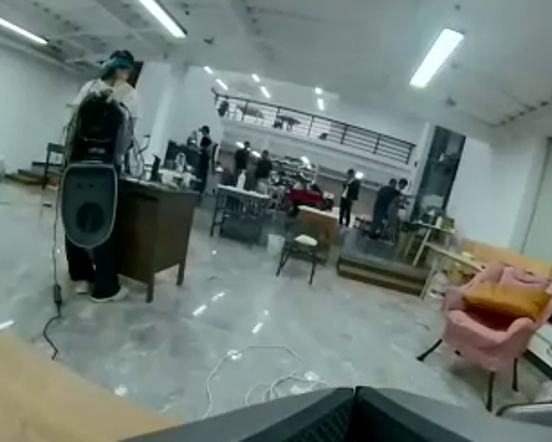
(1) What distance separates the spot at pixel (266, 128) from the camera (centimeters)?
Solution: approx. 500.6 centimeters
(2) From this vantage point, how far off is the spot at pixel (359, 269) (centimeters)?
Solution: approx. 374.6 centimeters
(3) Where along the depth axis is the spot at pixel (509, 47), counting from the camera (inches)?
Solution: approx. 75.2 inches
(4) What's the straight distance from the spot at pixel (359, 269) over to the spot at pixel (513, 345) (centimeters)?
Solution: approx. 263.4 centimeters
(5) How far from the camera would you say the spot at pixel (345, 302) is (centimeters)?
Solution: approx. 262.9 centimeters
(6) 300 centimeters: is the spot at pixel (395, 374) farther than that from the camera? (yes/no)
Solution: no
